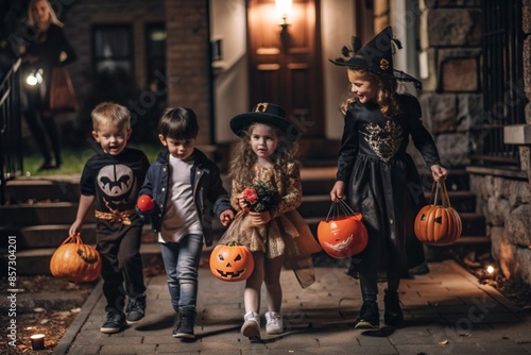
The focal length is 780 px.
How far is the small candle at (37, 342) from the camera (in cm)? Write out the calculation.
Edge pixels: (37, 333), (37, 350)
Physical span ≈ 11.0 cm
Span in pixels = 350 − 333 = 17 px
Distance = focal length × physical span / span in pixels = 780 × 11.0 / 17 = 504.7 cm
